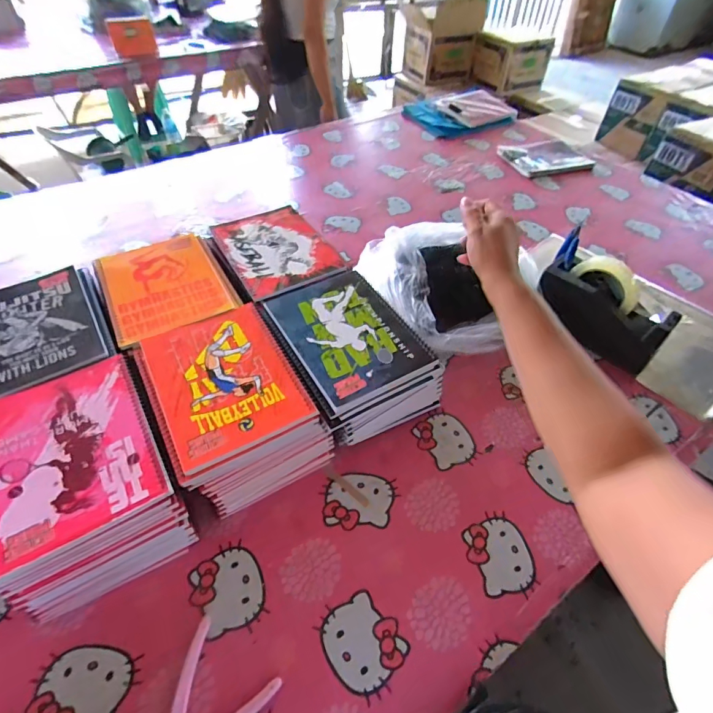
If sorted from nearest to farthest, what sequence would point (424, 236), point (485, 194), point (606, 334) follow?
point (606, 334)
point (424, 236)
point (485, 194)

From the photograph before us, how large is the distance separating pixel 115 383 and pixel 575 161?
119.8 centimetres

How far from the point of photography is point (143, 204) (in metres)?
0.94

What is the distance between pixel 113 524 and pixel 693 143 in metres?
2.08

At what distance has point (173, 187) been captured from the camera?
0.98 m

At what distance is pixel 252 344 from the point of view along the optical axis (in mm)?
517

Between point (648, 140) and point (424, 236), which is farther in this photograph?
point (648, 140)

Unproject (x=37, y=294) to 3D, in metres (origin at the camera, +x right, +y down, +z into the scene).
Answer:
(-0.432, -0.083, 0.560)

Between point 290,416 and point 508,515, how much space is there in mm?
295

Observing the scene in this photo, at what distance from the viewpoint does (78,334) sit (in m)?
0.52

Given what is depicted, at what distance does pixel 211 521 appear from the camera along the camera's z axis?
493 mm

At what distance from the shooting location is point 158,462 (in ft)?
1.36

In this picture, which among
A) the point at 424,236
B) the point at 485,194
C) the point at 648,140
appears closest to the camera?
the point at 424,236

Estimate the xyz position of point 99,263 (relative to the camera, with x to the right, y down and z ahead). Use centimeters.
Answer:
(-37.7, -13.6, 60.8)

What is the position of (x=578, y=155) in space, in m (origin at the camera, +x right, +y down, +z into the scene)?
(0.605, -0.548, 1.128)

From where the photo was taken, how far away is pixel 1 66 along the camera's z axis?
1.68 meters

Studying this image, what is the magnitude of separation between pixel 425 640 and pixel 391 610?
42 mm

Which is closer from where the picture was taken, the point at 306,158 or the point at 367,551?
the point at 367,551

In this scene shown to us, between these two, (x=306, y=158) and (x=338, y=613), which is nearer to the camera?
(x=338, y=613)

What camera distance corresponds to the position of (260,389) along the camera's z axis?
47.6 cm

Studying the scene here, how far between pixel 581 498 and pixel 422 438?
24.8cm

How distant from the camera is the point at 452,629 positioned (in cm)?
43.3

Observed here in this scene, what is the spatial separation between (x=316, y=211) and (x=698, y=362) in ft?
2.66
